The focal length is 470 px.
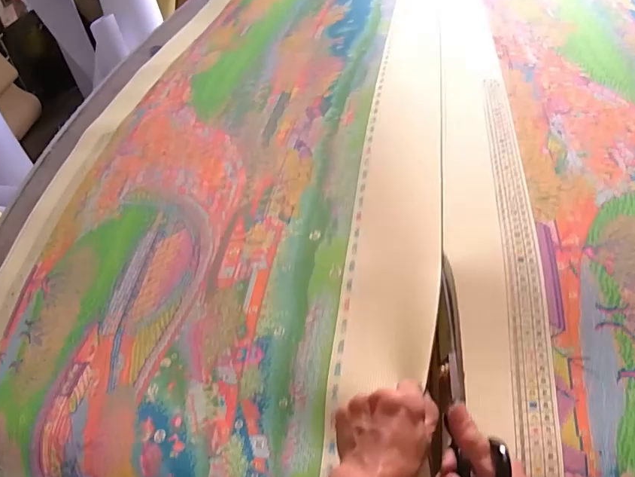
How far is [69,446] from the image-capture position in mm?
420

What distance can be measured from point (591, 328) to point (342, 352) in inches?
9.19

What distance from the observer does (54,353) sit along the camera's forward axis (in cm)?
52.6

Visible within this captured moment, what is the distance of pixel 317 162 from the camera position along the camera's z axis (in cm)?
61.9

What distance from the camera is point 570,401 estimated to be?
0.329 meters

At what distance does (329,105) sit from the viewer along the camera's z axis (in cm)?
70.3

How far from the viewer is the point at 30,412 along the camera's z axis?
18.32 inches

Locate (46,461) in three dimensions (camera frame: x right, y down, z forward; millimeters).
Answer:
(-325, 223, 420)

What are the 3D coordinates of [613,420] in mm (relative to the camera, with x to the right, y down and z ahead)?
(242, 146, 306)

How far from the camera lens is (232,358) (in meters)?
0.450

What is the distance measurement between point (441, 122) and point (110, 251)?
1.623ft

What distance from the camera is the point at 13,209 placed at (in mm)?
808

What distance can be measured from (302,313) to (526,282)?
0.721 ft

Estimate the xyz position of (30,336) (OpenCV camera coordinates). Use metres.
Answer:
(-0.416, 0.111, 0.562)

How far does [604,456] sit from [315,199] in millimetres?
420

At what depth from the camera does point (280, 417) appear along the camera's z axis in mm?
391

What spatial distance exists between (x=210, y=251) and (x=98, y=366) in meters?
0.193
